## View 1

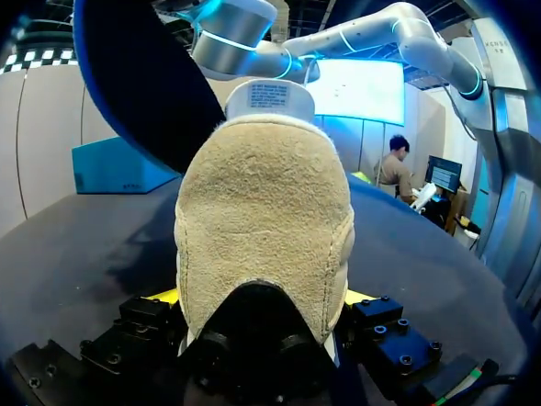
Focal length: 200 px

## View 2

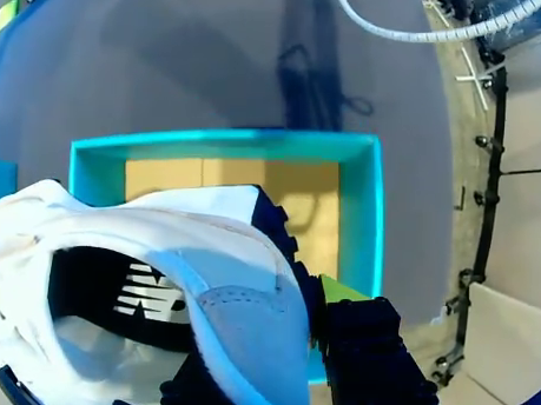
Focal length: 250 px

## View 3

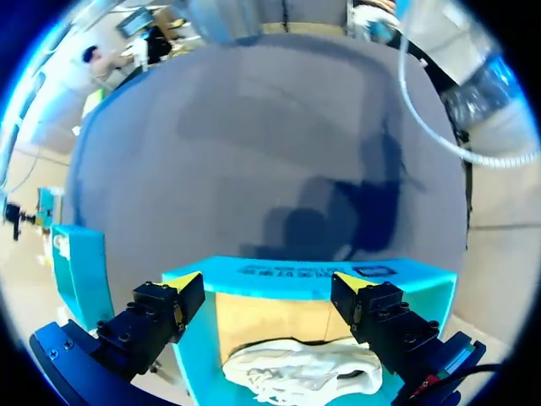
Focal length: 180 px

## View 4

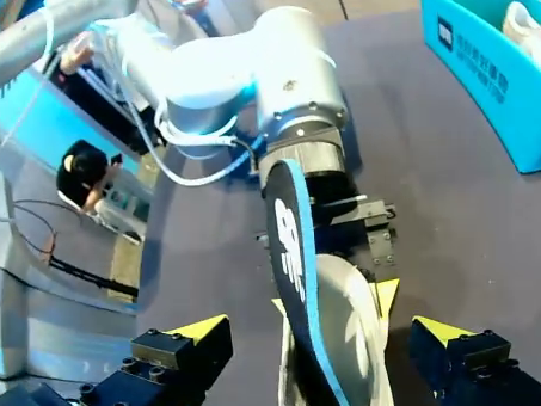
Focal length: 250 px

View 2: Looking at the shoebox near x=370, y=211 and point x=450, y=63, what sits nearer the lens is the shoebox near x=370, y=211.
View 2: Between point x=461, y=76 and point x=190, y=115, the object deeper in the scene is point x=461, y=76.
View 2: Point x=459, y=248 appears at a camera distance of 1179 mm.
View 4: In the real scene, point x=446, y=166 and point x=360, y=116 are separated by 154 mm, point to point.
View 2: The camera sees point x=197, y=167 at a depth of 375 mm.
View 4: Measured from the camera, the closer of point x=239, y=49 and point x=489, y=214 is point x=489, y=214.
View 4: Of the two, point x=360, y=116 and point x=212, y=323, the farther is point x=360, y=116.
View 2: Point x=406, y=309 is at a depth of 394 mm.
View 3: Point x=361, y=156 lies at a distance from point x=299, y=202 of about 148 mm.
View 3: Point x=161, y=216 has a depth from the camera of 335 mm.
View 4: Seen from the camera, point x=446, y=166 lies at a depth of 254 mm.
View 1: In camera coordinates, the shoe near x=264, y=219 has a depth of 71 mm.
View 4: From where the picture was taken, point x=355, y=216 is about 208 mm away.
